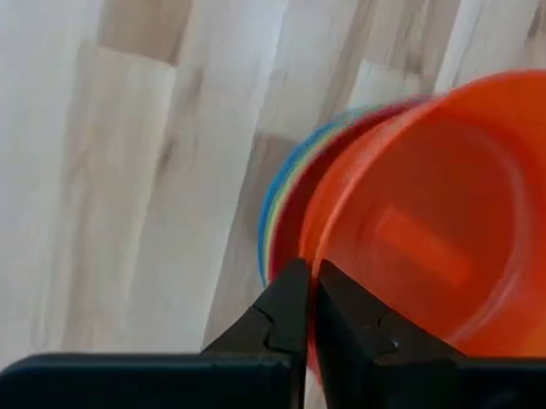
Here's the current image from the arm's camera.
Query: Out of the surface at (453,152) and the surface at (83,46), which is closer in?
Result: The surface at (453,152).
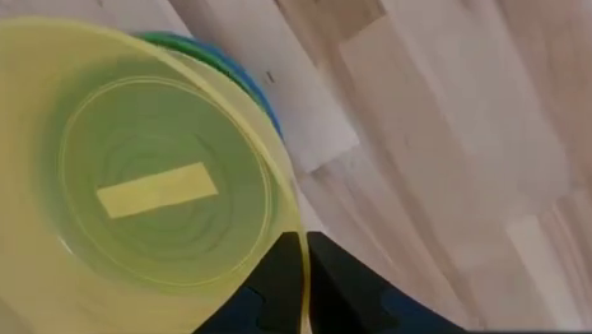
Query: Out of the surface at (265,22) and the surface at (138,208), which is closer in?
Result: The surface at (138,208).
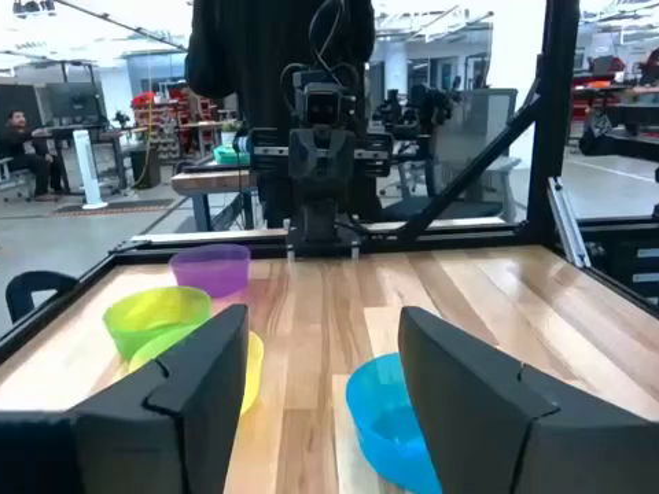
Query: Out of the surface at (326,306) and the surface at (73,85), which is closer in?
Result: The surface at (326,306).
